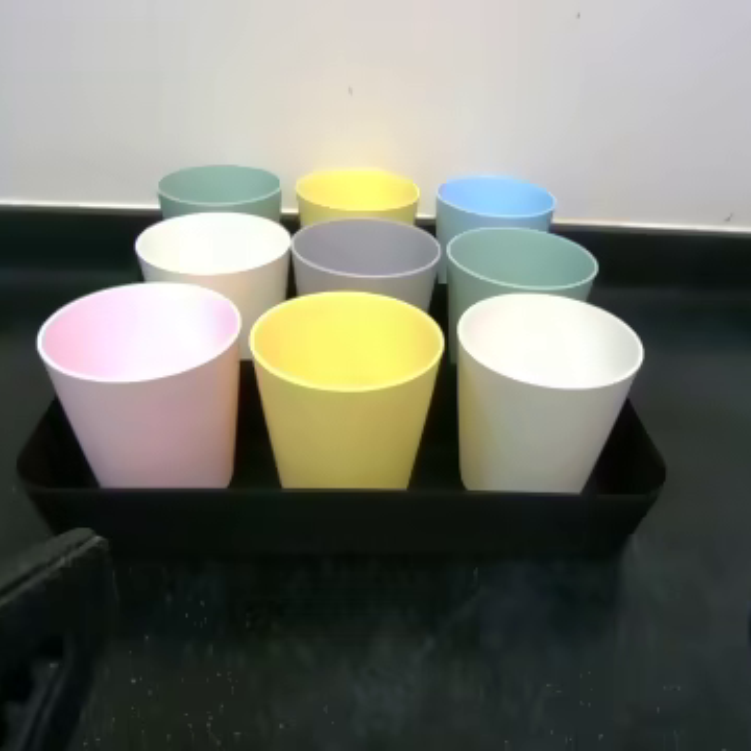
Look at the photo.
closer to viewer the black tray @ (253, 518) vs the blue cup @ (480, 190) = The black tray
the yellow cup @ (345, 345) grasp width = 0.065 metres
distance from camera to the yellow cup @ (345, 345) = 0.296 metres
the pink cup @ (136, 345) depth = 0.291 metres
